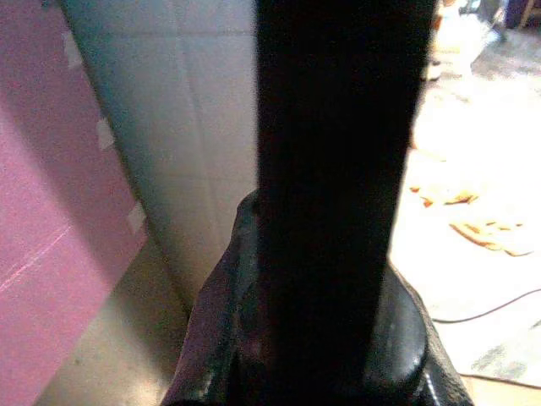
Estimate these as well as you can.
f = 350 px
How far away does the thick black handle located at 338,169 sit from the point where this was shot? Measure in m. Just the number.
0.050
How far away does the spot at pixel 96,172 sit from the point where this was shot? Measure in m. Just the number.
0.420
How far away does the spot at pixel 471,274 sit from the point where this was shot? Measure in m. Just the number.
1.010
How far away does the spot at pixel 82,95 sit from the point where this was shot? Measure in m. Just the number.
0.388
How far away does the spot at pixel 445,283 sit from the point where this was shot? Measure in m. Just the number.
0.991
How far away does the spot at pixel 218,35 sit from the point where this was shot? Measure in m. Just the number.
0.427
